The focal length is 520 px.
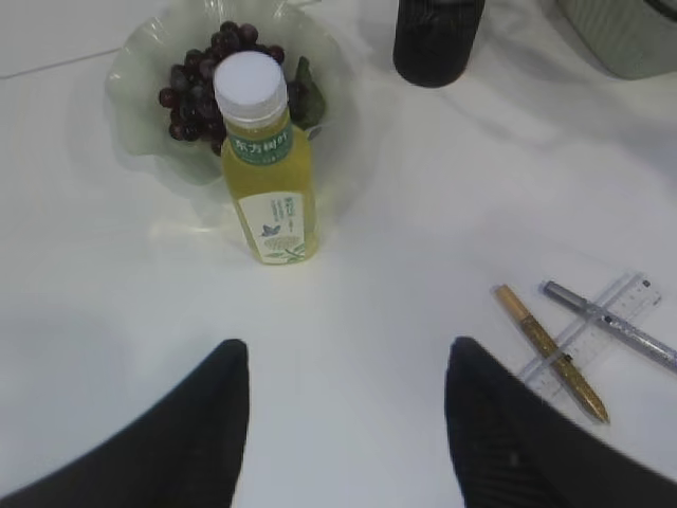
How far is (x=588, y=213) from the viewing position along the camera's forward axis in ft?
1.592

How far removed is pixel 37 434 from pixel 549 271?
17.20 inches

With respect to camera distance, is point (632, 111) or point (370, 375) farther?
point (632, 111)

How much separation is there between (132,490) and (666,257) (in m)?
0.511

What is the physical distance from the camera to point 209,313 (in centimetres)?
44.3

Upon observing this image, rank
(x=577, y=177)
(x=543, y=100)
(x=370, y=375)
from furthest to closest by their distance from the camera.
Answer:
(x=543, y=100), (x=577, y=177), (x=370, y=375)

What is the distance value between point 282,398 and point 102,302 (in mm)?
177

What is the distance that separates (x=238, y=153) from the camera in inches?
12.88

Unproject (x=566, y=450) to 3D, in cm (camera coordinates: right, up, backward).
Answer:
(3.3, -3.1, -7.5)

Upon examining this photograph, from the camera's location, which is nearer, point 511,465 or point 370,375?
point 511,465

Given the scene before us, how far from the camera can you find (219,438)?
93 millimetres

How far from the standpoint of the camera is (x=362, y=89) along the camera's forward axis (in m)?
0.549

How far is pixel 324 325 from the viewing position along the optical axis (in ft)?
1.439

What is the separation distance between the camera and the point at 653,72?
53.9cm

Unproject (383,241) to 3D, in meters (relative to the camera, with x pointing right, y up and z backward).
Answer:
(0.040, -0.004, -0.473)

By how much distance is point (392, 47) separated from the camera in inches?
22.54

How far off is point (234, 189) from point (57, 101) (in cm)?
31.0

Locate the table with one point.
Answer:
(402, 243)
